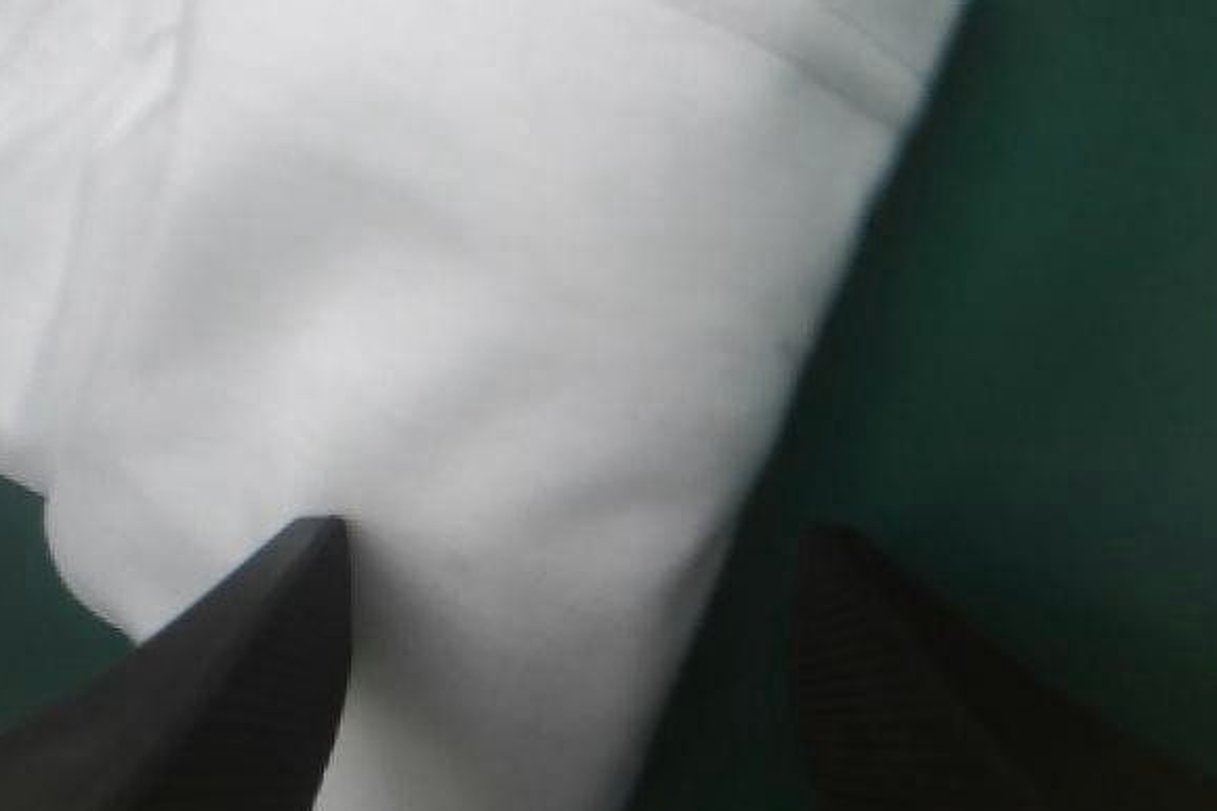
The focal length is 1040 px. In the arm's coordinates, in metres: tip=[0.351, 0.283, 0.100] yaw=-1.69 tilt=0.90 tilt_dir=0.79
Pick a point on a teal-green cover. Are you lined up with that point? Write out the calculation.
Teal-green cover: at (1068, 286)
Spot straight below the gripper: (571, 594)
Error right in the image ≈ 0.050 m
Error up in the image ≈ 0.034 m
Image right, in the arm's axes = (cos(yaw), sin(yaw)) = (cos(-1.69), sin(-1.69)) = (-0.119, -0.993)
Image up, in the arm's axes = (-sin(yaw), cos(yaw)) = (0.993, -0.119)
Move = error right × image right + error up × image up = 0.050 × (-0.119, -0.993) + 0.034 × (0.993, -0.119) = (0.028, -0.054) m
New position = tip + move = (0.351, 0.283) + (0.028, -0.054) = (0.379, 0.229) m
Length of the move = √(0.028² + (-0.054)²) = 0.061 m
Lined up (within 0.02 m)? 0.061 ≥ 0.02, so no
